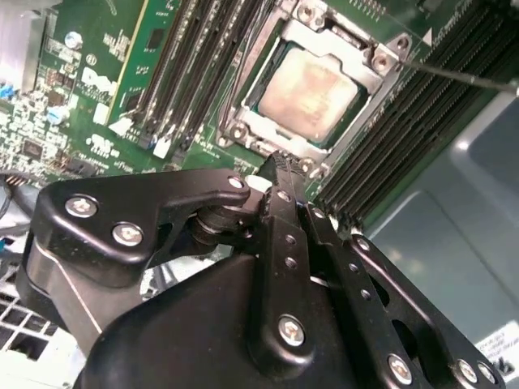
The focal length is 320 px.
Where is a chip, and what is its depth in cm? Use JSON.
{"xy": [309, 95], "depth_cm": 17.1}
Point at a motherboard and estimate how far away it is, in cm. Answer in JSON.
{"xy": [117, 87], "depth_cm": 14.4}
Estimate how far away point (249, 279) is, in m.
0.08
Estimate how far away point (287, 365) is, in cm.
5.7
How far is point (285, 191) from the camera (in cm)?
13.0
